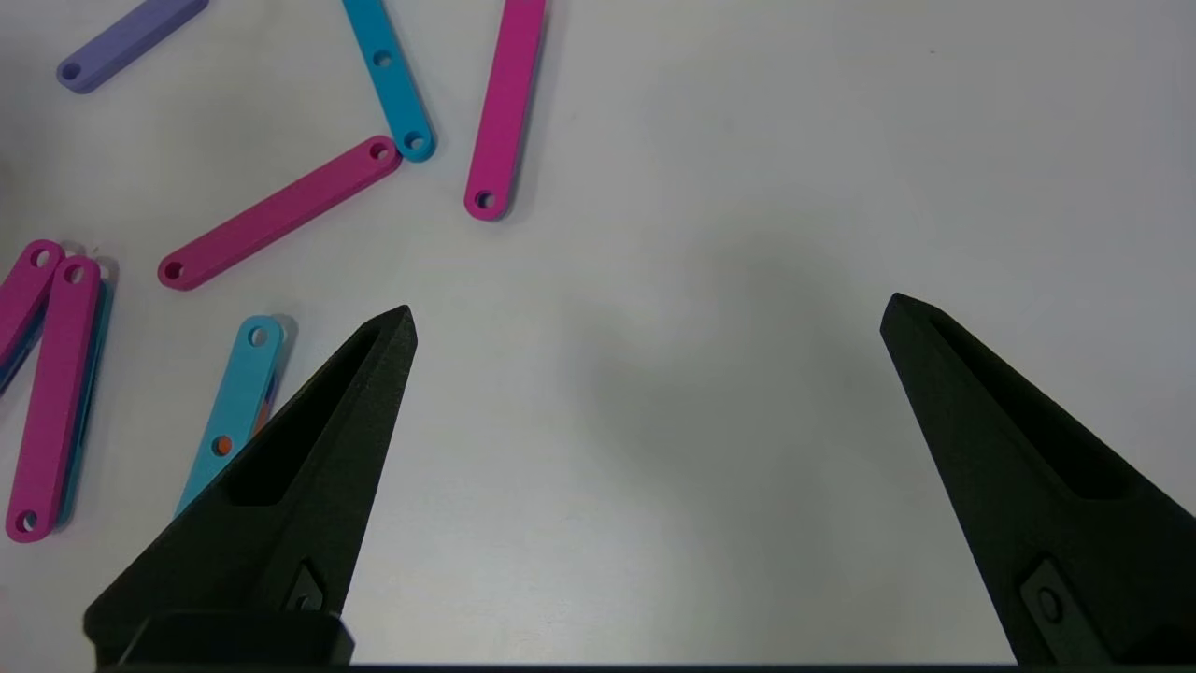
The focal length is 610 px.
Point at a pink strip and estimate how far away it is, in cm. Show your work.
Location: (192, 264)
Endpoints: (161, 282), (394, 147)
Size in pixels = sqrt((394 - 161)**2 + (282 - 147)**2) = 269 px
Physical size ~ 12.6 cm
Distance from the camera = focal length * physical size / size in pixels = 610 * 12.6 / 269 = 28.6 cm
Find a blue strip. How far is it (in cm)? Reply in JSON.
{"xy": [405, 113], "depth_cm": 29.8}
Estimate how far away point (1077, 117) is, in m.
0.291
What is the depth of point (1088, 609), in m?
0.070
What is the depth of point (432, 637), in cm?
25.3
